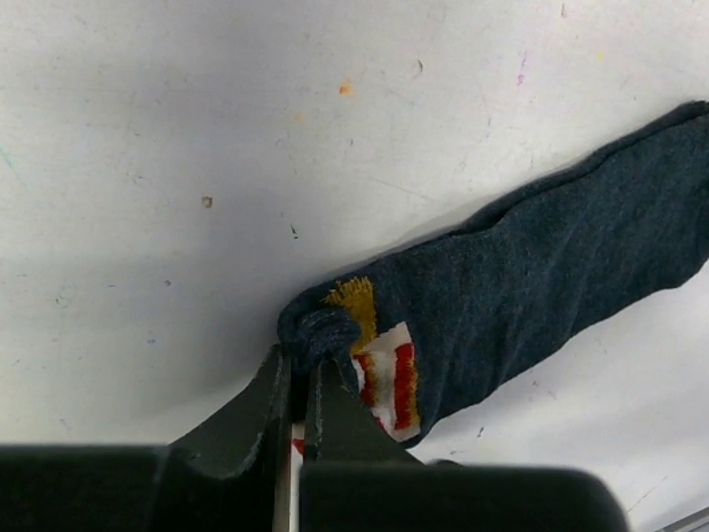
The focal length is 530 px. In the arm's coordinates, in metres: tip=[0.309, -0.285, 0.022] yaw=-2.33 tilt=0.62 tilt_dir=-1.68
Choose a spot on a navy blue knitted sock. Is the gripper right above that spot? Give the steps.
Navy blue knitted sock: at (453, 314)
Spot straight below the gripper: (288, 337)
Gap right in the picture ≈ 0.053 m
Gap up in the picture ≈ -0.001 m
Picture right, in the arm's axes = (cos(yaw), sin(yaw)) = (cos(-2.33), sin(-2.33)) = (-0.688, -0.725)
Picture up, in the arm's axes = (-sin(yaw), cos(yaw)) = (0.725, -0.688)
Move = gap right · picture right + gap up · picture up = 0.053 · (-0.688, -0.725) + (-0.001) · (0.725, -0.688) = (-0.037, -0.038) m
New position = tip + move = (0.309, -0.285) + (-0.037, -0.038) = (0.272, -0.323) m
Distance to move = √((-0.037)² + (-0.038)²) = 0.053 m
Lined up (within 0.02 m)? 0.053 ≥ 0.02, so no
